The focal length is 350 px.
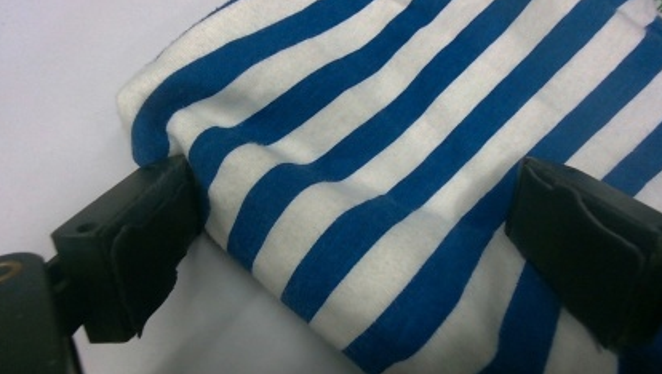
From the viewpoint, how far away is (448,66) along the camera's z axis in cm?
9.6

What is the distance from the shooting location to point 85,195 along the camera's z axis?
98mm

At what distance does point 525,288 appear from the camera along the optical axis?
79 millimetres

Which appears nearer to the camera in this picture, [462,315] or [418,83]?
[462,315]

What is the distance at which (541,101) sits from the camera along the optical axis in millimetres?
93

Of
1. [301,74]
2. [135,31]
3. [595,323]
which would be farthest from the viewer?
[135,31]

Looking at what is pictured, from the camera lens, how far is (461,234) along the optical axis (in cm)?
8.1

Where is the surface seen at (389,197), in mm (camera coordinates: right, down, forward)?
(14, 2, 84)

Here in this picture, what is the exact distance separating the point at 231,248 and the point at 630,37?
121 millimetres

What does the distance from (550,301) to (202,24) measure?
0.103 meters

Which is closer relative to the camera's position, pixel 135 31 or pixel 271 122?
pixel 271 122

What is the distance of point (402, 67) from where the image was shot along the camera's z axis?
96 millimetres

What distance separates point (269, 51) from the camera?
3.36 inches

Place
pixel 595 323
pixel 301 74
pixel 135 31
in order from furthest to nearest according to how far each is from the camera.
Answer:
pixel 135 31
pixel 301 74
pixel 595 323

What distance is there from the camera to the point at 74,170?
3.92 inches

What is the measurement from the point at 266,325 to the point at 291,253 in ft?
0.110

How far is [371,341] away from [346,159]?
0.137 ft

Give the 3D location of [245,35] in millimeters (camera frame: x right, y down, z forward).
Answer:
(-21, -37, 84)

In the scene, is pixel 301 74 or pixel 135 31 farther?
pixel 135 31

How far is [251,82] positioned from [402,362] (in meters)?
0.069

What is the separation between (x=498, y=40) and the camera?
9.6 cm

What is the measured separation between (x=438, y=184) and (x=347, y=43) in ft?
0.147

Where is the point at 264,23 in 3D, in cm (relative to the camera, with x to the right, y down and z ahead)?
(-1.7, -4.1, 8.7)
